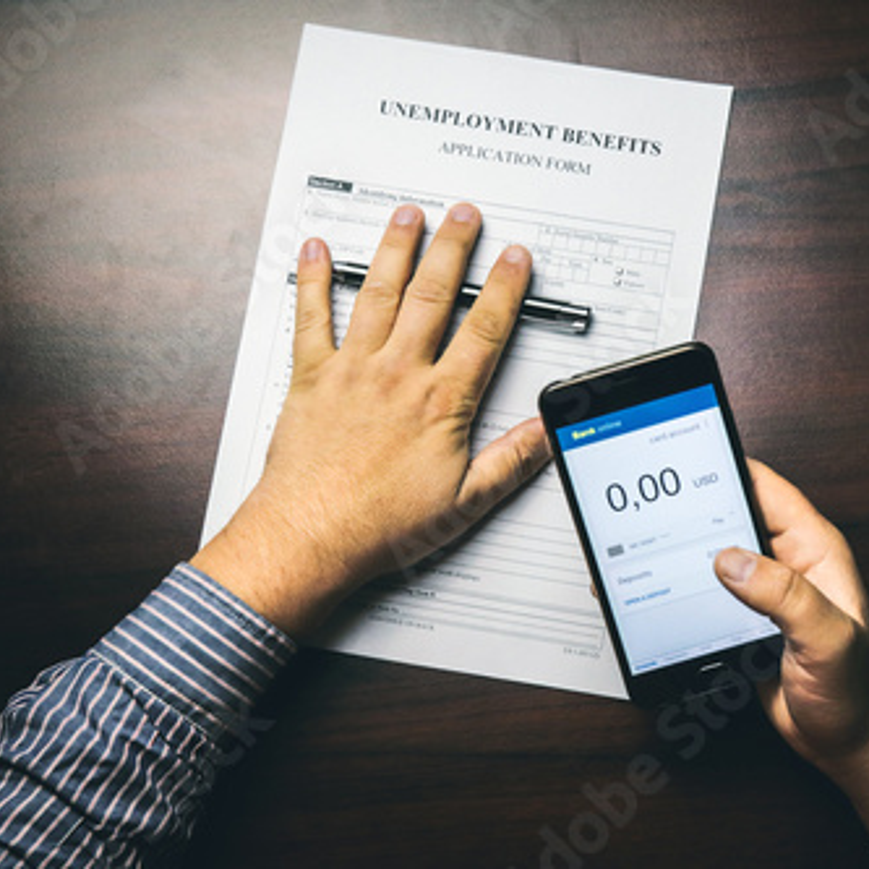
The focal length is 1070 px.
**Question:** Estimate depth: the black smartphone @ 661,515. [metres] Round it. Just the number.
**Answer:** 0.46

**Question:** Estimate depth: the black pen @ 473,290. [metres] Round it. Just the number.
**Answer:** 0.49

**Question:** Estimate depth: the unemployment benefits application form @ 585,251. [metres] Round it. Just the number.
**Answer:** 0.50

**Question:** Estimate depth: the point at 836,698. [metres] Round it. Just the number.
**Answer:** 0.44

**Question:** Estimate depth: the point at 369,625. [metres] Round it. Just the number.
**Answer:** 0.49

